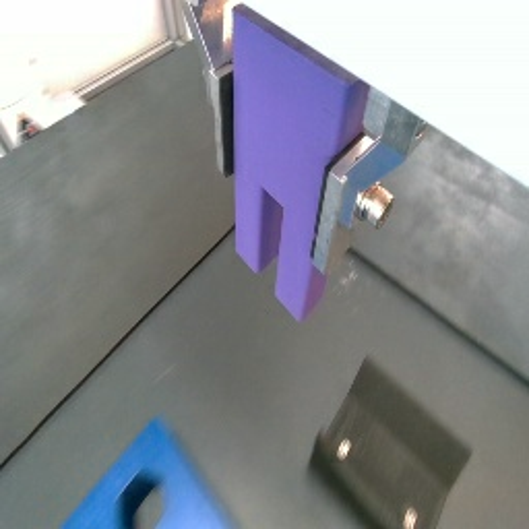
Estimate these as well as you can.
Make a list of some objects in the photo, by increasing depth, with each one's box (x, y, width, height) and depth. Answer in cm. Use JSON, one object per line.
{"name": "blue block with hole", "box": [62, 419, 172, 110], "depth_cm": 30.8}
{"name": "dark metal bracket", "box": [312, 360, 159, 169], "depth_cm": 34.3}

